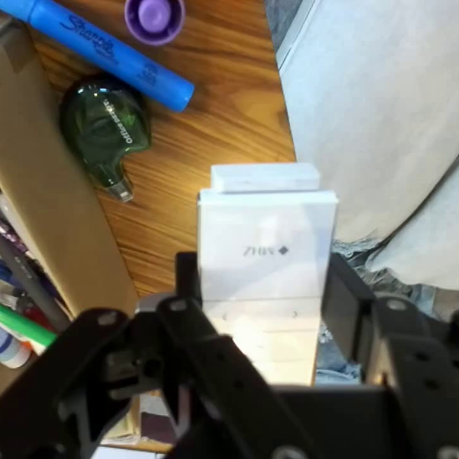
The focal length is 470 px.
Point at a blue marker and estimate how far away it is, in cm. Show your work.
Location: (44, 20)
Opposite edges: (83, 56), (99, 28)
Size in pixels = sqrt((99 - 83)^2 + (56 - 28)^2) = 32 px
Physical size ≈ 1.6 cm
Distance = focal length * physical size / size in pixels = 470 * 1.6 / 32 = 23.5 cm
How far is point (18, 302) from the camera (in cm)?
28.2
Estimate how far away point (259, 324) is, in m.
0.162
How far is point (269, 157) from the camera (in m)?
0.299
